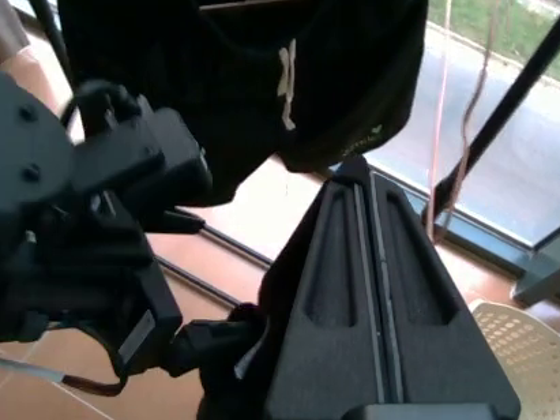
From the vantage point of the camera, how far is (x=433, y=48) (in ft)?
3.474

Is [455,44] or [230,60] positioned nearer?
[230,60]

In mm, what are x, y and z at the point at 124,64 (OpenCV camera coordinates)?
(-168, -159, 503)

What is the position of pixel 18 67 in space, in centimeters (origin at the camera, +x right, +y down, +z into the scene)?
(-89.8, -49.4, 162.7)

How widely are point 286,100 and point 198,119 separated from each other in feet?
0.394

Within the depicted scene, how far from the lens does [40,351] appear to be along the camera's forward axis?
1235mm

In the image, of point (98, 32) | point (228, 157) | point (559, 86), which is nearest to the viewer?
point (98, 32)

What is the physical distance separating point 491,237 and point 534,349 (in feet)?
1.398

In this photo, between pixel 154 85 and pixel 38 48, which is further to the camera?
pixel 38 48

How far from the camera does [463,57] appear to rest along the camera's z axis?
103.6cm

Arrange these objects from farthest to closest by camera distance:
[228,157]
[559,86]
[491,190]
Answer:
1. [491,190]
2. [559,86]
3. [228,157]

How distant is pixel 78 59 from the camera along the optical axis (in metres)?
0.499

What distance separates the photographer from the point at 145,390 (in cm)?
121.5

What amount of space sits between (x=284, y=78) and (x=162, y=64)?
14.9 cm

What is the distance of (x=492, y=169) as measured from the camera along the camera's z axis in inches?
49.68

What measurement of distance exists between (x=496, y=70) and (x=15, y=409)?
1.451 m

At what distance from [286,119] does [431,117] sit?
0.744 metres

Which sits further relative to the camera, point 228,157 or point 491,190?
point 491,190

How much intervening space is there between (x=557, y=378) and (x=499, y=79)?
31.19 inches

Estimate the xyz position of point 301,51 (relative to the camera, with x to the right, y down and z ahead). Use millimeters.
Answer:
(29, -199, 555)

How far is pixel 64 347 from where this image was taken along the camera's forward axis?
125.2 cm

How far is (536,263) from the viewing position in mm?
1339

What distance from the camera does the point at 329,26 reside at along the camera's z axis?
0.539 m
